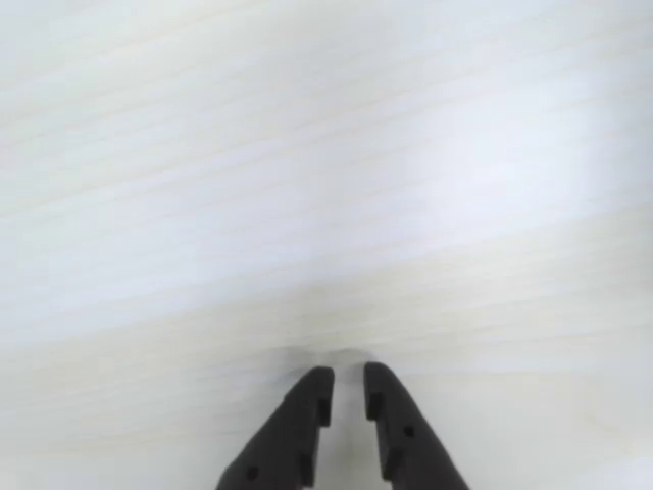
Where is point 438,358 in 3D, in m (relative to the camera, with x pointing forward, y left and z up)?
(0.120, -0.048, -0.031)

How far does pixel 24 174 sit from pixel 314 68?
4.83 inches

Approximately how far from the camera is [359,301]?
0.12 metres

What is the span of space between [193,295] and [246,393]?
0.04 meters

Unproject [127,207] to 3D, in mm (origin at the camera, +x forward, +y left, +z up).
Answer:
(137, 66, 23)

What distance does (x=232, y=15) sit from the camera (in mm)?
130

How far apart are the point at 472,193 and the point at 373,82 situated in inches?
2.00

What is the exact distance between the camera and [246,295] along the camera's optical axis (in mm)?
131

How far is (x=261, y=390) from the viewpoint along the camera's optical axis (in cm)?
13.1

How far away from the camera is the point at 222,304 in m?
0.13

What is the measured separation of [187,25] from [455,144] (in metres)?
0.11

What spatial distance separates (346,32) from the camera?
123 millimetres

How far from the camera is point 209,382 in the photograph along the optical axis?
0.13 m

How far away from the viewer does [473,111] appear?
0.385ft

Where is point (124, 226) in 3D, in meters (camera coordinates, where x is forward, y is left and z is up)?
(0.137, 0.067, 0.016)

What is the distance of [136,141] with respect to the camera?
136 millimetres

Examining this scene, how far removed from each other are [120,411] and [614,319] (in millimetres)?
177

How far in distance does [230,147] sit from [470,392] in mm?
120
